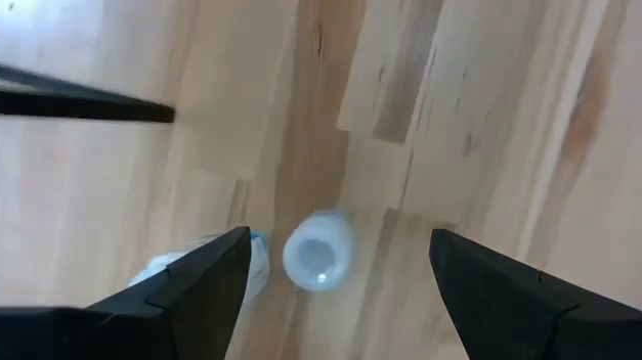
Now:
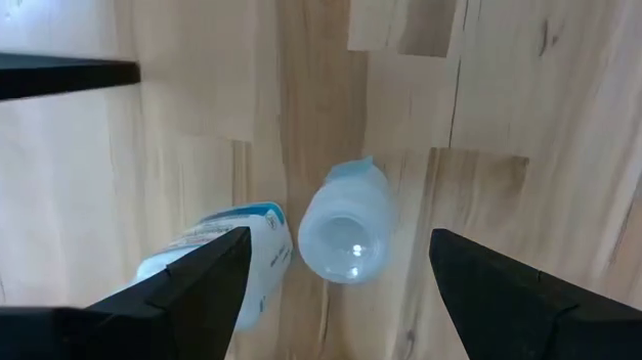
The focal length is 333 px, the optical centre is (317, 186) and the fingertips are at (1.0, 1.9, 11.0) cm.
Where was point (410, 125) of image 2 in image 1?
[374, 188]
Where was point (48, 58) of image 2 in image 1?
[96, 91]
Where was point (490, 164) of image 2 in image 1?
[430, 224]
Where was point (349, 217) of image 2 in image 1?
[325, 241]
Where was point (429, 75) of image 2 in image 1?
[391, 156]
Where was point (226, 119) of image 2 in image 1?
[235, 162]
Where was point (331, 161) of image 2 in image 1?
[313, 206]
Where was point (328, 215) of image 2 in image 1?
[310, 237]
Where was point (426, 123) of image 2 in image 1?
[385, 189]
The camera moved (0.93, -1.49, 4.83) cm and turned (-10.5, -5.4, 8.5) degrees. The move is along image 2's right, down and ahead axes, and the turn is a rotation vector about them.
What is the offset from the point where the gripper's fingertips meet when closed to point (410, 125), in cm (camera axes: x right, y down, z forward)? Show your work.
Same point in image 1: (374, 188)
Lens distortion: small
Corrected for the turn = (374, 188) rotated by (10.5, 5.4, -8.5) degrees = (403, 115)
Parallax in y = 115 - 125 = -10 px
Pixels from centre = 115 - 186 = -71 px
Depth = (focal length * move down - pixels from centre * move ahead) / parallax = (333 * (-1.49) - (-71) * 4.83) / (-10) = (-496.17 - (-342.93)) / (-10) = -153.24 / (-10) = 15.3 cm
Right of the camera = (x - centre x) * depth / focal length = (410 - 317) * 15.3 / 333 = 4.3 cm
Down from the camera = (y - centre y) * depth / focal length = (125 - 186) * 15.3 / 333 = -2.8 cm
Offset = (right, down, depth) - fingertips = (4.3, -2.8, 15.3) - (1.0, 1.9, 11.0) = (3.3, -4.7, 4.3) cm
Would closing now pinch that exact spot? no
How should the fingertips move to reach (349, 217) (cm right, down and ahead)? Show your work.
Same point in image 1: (325, 241)
Lens distortion: small
Corrected for the turn = (325, 241) rotated by (10.5, 5.4, -8.5) degrees = (360, 176)
Parallax in y = 176 - 217 = -41 px
Pixels from centre = 176 - 186 = -10 px
Depth = (focal length * move down - pixels from centre * move ahead) / parallax = (333 * (-1.49) - (-10) * 4.83) / (-41) = (-496.17 - (-48.3)) / (-41) = -447.87 / (-41) = 10.9 cm
Right of the camera = (x - centre x) * depth / focal length = (349 - 317) * 10.9 / 333 = 1.0 cm
Down from the camera = (y - centre y) * depth / focal length = (217 - 186) * 10.9 / 333 = 1.0 cm
Offset = (right, down, depth) - fingertips = (1.0, 1.0, 10.9) - (1.0, 1.9, 11.0) = (0.0, -0.9, -0.1) cm
Would closing now pinch that exact spot? yes
